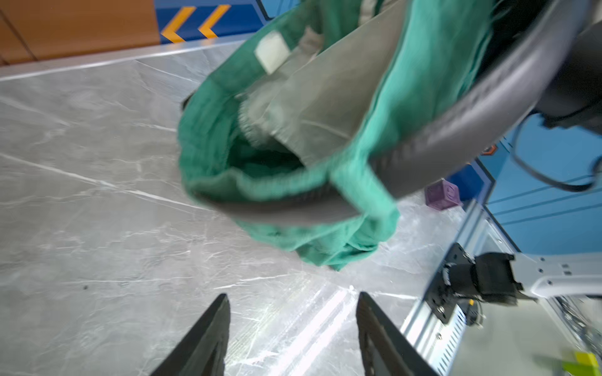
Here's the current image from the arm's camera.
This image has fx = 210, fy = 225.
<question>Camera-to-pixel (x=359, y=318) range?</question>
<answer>Approximately 9.1cm</answer>
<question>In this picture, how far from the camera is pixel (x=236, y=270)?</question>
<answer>Approximately 34.8cm</answer>
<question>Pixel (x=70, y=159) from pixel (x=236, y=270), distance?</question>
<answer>Approximately 29.2cm</answer>
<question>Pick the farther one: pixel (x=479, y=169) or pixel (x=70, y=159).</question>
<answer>Pixel (x=479, y=169)</answer>
